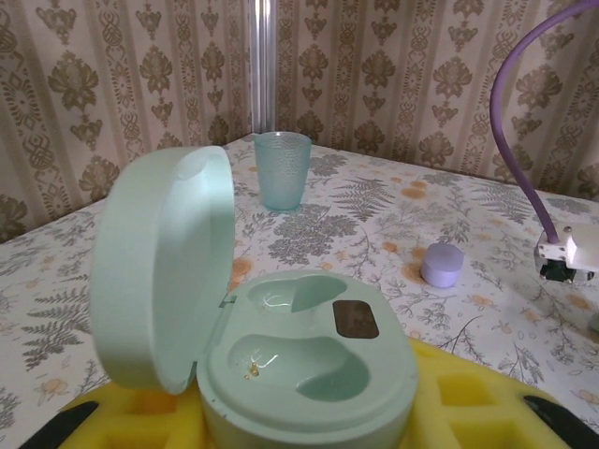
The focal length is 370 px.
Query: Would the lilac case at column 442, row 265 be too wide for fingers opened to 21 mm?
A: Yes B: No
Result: A
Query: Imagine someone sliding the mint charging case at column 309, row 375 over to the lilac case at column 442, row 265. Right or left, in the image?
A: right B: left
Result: A
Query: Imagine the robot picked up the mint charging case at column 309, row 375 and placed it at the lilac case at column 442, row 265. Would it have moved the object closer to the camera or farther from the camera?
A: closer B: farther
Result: B
